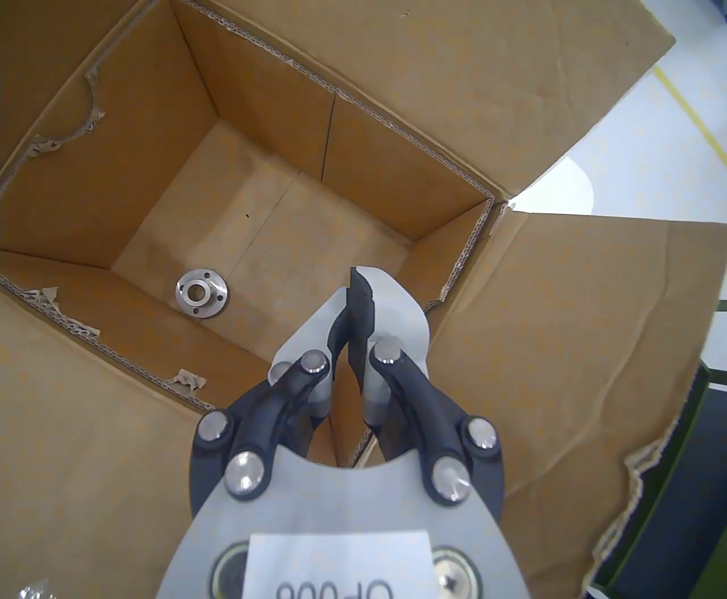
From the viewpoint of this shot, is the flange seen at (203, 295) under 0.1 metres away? no
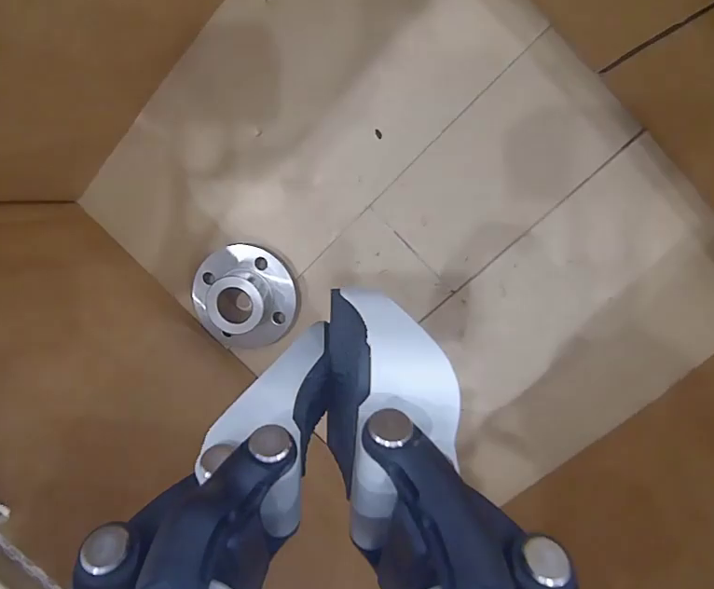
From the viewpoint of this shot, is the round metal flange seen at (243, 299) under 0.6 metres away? yes
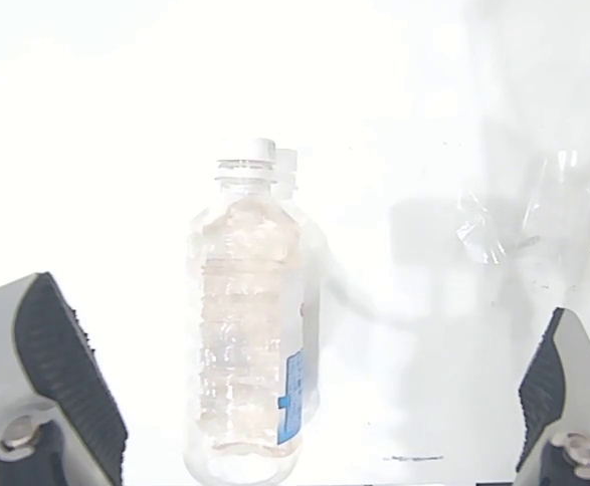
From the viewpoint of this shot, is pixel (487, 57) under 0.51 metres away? yes
